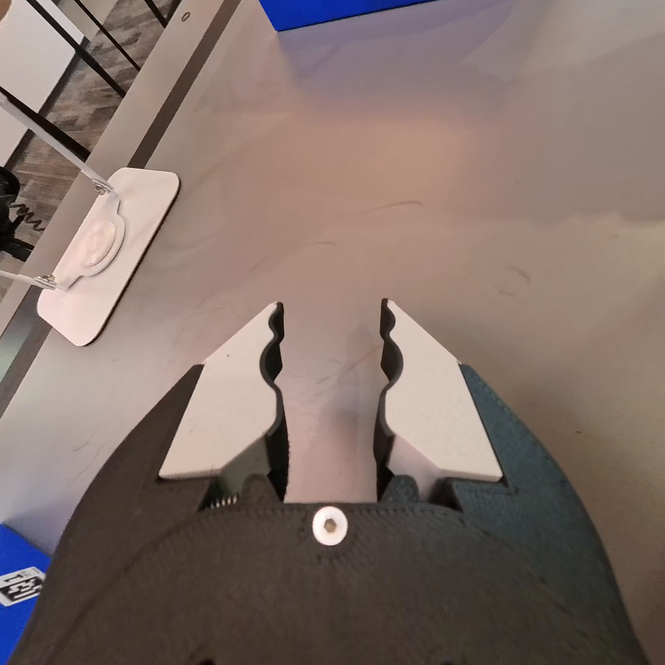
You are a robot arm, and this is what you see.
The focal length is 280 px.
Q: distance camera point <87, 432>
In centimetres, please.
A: Depth: 26.6 centimetres.
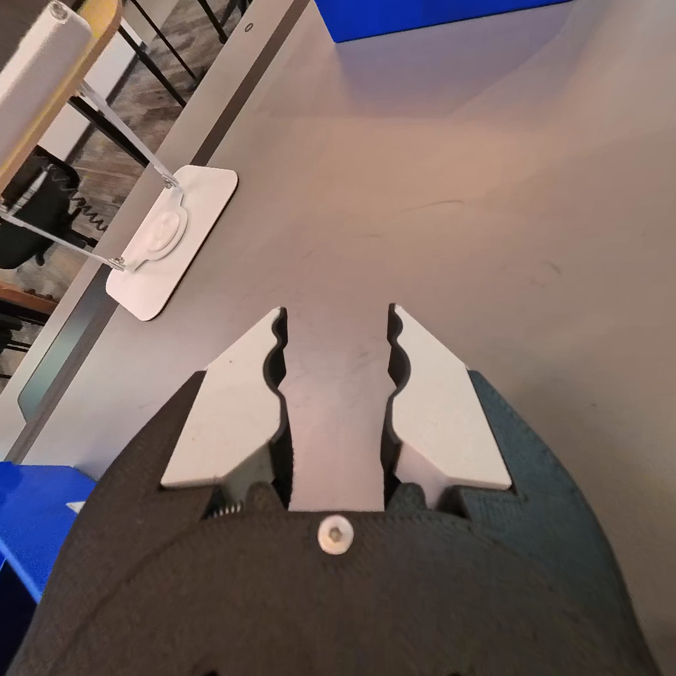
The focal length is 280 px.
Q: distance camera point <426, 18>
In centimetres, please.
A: Depth: 29.7 centimetres.
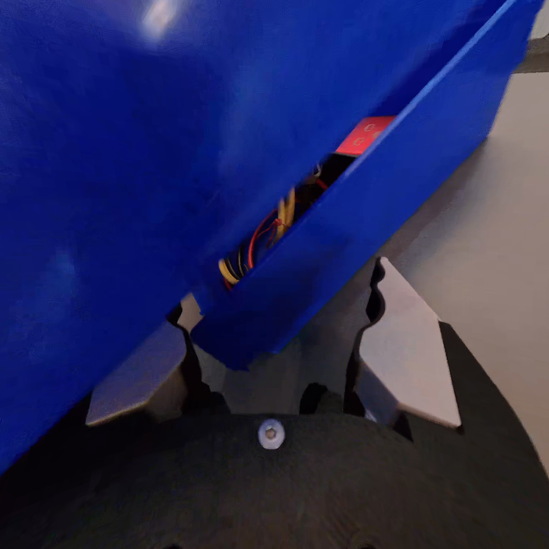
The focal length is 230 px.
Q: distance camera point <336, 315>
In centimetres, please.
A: Depth: 18.9 centimetres.
